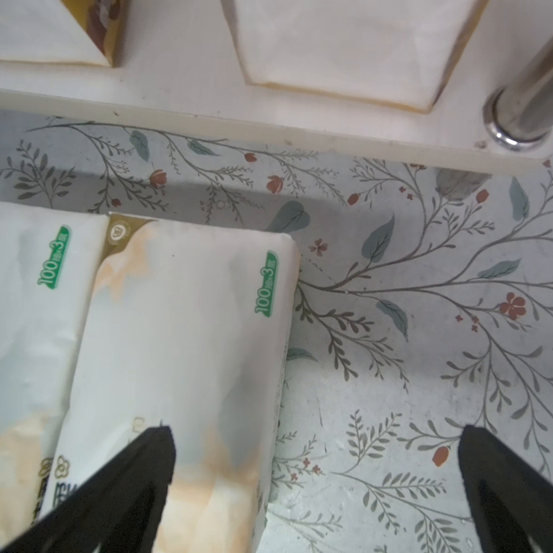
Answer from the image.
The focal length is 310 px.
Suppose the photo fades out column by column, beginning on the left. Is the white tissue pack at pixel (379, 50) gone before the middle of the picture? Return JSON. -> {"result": "no"}
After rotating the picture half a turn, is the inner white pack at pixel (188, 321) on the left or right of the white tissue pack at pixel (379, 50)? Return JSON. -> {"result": "right"}
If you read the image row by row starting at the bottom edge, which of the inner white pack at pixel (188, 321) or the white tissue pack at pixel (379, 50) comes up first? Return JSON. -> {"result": "the inner white pack"}
